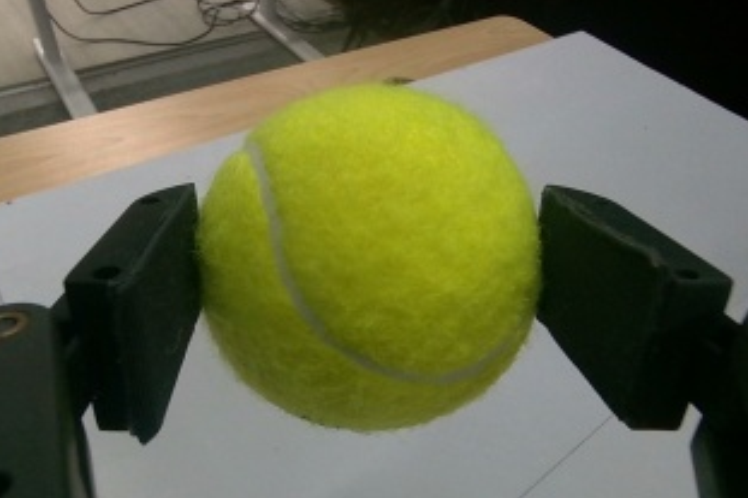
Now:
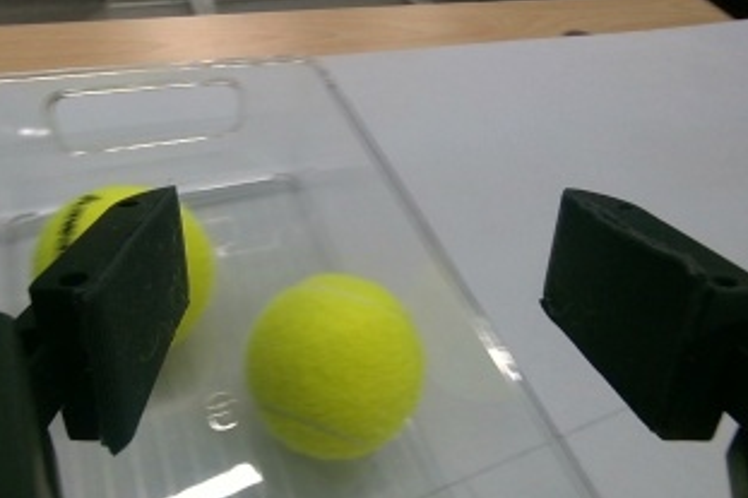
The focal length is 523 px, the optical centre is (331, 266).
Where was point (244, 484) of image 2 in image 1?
out of view
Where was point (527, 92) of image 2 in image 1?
hidden
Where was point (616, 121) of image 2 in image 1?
hidden
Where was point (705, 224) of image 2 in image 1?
hidden
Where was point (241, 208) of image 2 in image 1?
out of view
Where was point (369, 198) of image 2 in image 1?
hidden
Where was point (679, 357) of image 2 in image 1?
on the gripper
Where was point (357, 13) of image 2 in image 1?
[149, 106]
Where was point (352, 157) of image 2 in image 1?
hidden
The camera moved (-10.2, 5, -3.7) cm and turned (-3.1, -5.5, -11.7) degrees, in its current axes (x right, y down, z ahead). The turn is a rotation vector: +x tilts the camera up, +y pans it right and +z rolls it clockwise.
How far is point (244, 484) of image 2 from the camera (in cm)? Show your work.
In image 1: out of view, so can't triangulate
Depth by eye ≈ 19.2 cm
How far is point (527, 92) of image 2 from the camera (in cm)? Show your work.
In image 1: hidden, so can't triangulate
Depth by eye ≈ 40.2 cm
